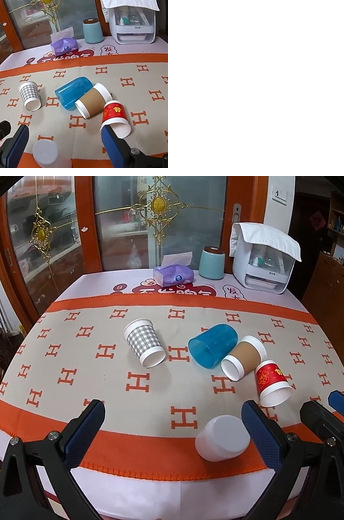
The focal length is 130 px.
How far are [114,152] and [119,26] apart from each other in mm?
605

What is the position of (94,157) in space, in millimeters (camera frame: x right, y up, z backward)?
(29, -165, -247)

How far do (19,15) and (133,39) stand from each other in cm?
75.2

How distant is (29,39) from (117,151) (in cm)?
93.9

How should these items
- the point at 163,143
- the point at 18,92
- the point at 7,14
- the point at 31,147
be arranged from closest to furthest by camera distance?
the point at 163,143
the point at 31,147
the point at 18,92
the point at 7,14

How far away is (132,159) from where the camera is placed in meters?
0.074

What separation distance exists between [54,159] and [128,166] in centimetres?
14.8

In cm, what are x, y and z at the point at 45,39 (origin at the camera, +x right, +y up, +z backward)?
(-26.8, 33.2, -83.1)

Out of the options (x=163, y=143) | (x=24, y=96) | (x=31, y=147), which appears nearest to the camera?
(x=163, y=143)

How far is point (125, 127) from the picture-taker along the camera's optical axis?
250mm

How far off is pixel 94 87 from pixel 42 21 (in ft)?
2.199

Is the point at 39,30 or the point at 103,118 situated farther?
the point at 39,30

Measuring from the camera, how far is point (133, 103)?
345mm

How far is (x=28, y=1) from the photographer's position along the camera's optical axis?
24.77 inches

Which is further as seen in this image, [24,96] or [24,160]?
[24,96]

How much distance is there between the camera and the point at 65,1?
65.5 centimetres

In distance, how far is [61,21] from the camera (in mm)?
753

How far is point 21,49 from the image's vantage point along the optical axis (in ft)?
2.802

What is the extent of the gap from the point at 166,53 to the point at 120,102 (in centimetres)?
46.4

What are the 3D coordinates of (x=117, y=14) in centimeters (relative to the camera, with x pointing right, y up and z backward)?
(18.0, 34.8, -53.9)

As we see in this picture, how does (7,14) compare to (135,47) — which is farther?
(7,14)

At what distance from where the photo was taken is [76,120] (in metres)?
0.332

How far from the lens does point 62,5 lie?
26.58 inches
